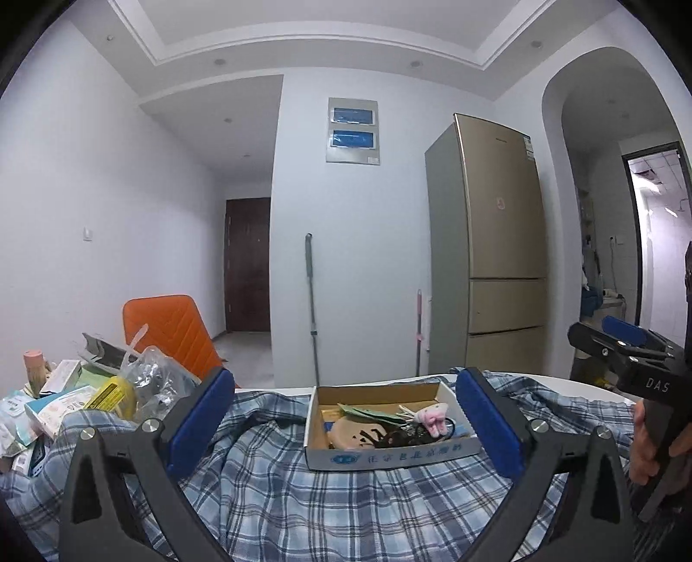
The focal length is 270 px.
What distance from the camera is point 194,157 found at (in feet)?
8.476

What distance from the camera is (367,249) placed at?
4.993 feet

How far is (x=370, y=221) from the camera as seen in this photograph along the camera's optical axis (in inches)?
59.64

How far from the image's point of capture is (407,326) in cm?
157.0

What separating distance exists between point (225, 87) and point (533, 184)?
2195 mm

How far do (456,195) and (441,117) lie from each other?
875mm

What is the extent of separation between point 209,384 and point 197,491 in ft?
0.732

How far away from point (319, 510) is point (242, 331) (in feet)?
14.025

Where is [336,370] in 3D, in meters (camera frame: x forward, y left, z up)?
(1.537, 0.058, -0.468)

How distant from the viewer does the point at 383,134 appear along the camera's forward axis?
4.866 feet

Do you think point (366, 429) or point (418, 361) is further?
point (418, 361)

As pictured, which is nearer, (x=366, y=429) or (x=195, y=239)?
(x=366, y=429)

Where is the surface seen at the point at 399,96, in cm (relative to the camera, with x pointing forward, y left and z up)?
(147.7, -38.0, 137.6)

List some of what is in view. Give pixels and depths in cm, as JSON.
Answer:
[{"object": "pink plush toy", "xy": [432, 416], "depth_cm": 32.2}, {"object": "orange chair", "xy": [173, 328], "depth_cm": 79.4}, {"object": "shallow cardboard box", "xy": [391, 451], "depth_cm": 27.6}, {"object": "plastic bag", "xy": [157, 382], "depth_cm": 24.6}, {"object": "blue plaid cloth", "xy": [302, 497], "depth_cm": 22.7}, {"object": "gold fridge", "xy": [497, 259], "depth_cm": 107.6}]

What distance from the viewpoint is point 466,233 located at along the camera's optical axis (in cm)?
109.8

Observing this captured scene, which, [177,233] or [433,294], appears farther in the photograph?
[177,233]

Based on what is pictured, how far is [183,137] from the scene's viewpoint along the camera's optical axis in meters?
2.088

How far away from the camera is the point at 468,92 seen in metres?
1.536
